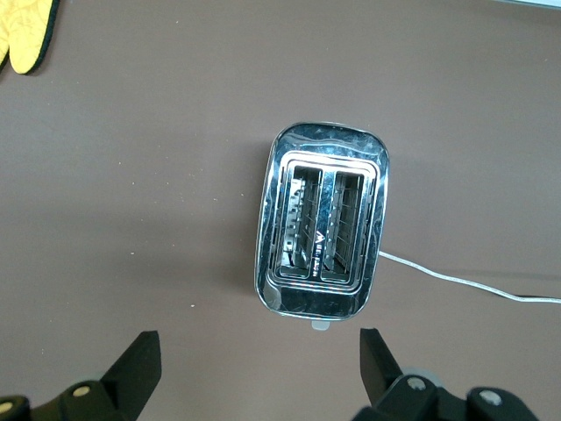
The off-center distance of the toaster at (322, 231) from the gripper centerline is 6.2 cm to the right.
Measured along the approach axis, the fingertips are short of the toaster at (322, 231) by 25.8 cm.
